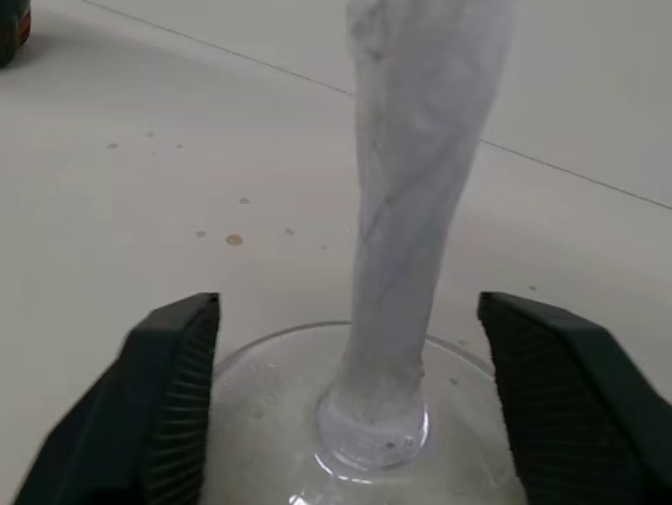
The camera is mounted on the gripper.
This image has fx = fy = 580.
1. Find the real distance, not the image one, between the surface at [440, 114] and the surface at [485, 96].
0.6 cm.
2. Which has more distance from the camera: the surface at [346, 370] or the surface at [45, 443]?
(a) the surface at [346, 370] (b) the surface at [45, 443]
a
3. which one closer to camera, the surface at [485, 96] or the surface at [125, 50]?
(a) the surface at [125, 50] (b) the surface at [485, 96]
b
4. what depth is the surface at [207, 326] at
(a) 16.9 cm (b) 9.0 cm
b
5. What's the range from the camera to the surface at [408, 143]?
(a) 3.1 cm (b) 6.4 cm
b
